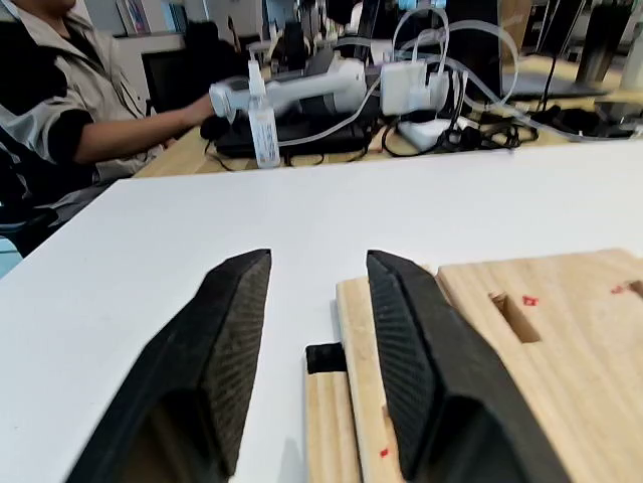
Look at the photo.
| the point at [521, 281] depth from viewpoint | 21.6 centimeters. |
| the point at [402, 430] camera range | 6.5 centimeters. |
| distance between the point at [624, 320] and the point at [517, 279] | 6.0 centimeters. |
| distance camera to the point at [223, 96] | 56.8 centimeters. |
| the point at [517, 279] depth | 21.8 centimeters. |
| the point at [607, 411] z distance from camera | 14.1 centimeters. |
